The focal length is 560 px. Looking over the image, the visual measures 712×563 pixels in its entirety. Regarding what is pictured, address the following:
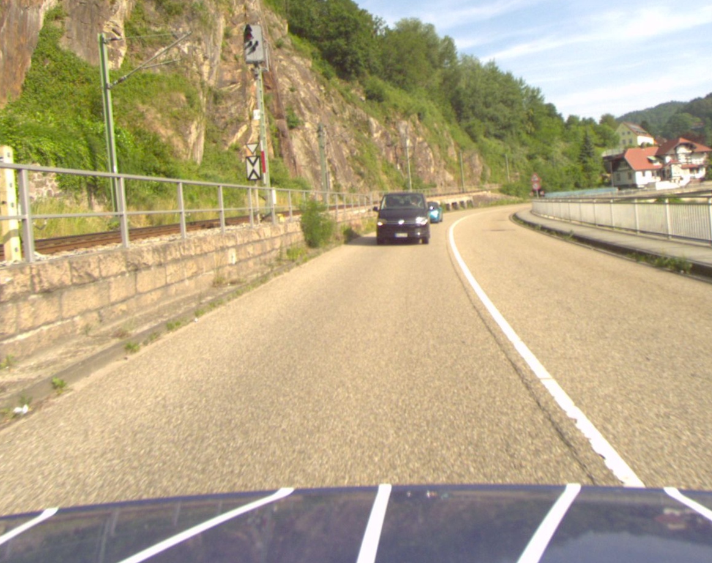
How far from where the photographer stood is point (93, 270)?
6.97 metres

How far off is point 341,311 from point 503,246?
11.4 meters

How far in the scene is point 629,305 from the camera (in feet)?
28.0

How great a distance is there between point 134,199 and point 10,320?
19.7m

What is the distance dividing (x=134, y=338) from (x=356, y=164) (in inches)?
2331

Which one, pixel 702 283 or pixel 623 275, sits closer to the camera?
pixel 702 283

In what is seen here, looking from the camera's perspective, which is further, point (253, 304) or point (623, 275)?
point (623, 275)

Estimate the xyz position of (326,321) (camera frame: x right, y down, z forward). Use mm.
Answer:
(-394, 547, 8257)

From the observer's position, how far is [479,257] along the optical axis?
16.2 metres

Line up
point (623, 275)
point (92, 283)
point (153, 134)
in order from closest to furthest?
point (92, 283), point (623, 275), point (153, 134)

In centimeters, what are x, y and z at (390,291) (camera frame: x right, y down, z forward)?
(70, 16, 1092)

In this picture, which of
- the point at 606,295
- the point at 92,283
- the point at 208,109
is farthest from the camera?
the point at 208,109

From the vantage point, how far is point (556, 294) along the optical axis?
32.0 ft

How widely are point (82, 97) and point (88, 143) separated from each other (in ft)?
37.2

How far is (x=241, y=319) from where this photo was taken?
8.64 meters

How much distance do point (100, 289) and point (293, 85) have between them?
5490 cm

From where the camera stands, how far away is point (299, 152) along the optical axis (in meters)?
51.9

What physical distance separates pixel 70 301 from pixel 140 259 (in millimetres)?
1652

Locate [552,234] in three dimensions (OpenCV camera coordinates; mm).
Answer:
(8133, -1947, 22450)

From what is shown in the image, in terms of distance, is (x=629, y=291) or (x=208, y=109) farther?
(x=208, y=109)

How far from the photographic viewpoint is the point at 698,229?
43.2 ft

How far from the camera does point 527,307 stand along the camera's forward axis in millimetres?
8715

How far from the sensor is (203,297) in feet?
33.5
